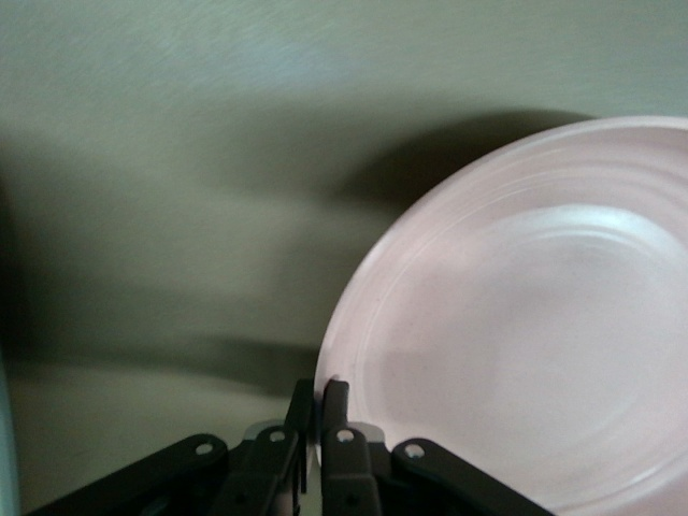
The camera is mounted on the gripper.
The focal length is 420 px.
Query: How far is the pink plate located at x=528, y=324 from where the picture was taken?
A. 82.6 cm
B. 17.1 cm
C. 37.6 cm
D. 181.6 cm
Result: B. 17.1 cm
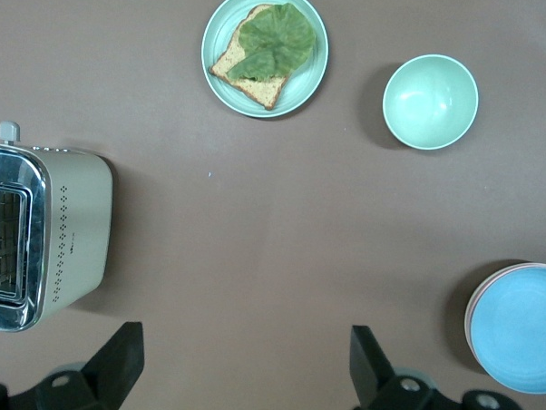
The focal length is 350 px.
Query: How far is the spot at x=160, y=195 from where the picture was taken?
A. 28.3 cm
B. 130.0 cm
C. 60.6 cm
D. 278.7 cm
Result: C. 60.6 cm
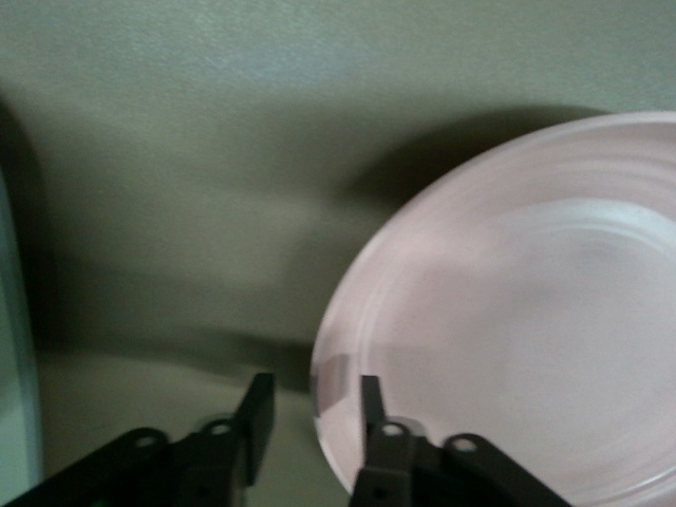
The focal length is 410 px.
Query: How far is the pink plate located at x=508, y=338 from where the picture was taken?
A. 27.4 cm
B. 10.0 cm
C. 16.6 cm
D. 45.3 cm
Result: C. 16.6 cm
